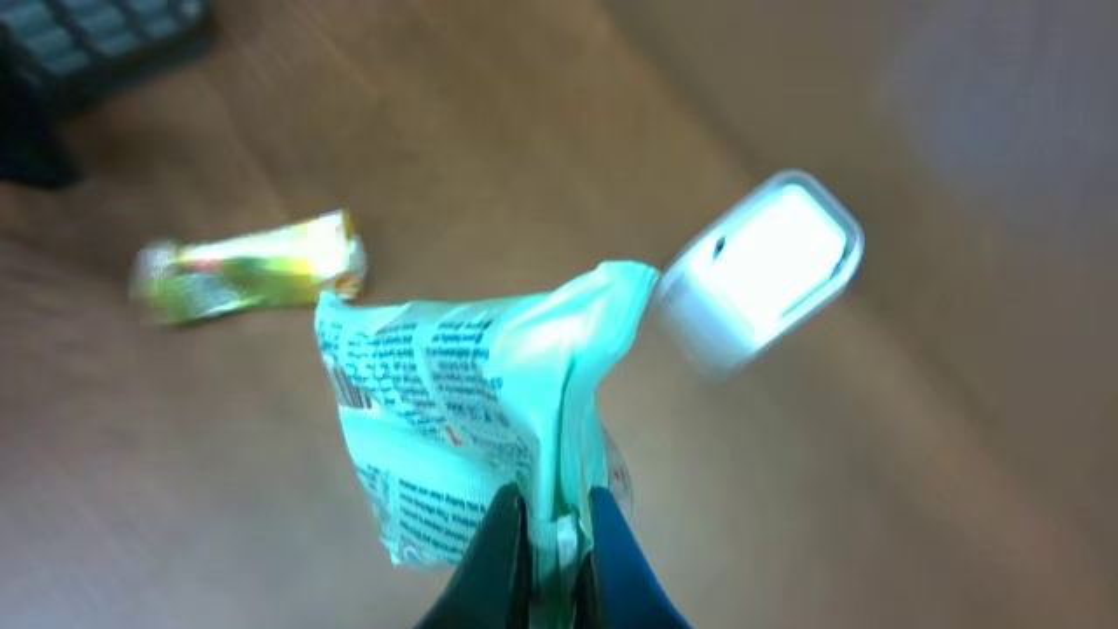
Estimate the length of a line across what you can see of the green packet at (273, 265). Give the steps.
True size ≈ 17.5 cm
Edges: (131, 291), (362, 250)
Apparent size = √((362 − 131)² + (291 − 250)²) = 235 px
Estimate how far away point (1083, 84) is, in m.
0.307
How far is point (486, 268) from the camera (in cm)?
46.0
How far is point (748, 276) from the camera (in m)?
0.415
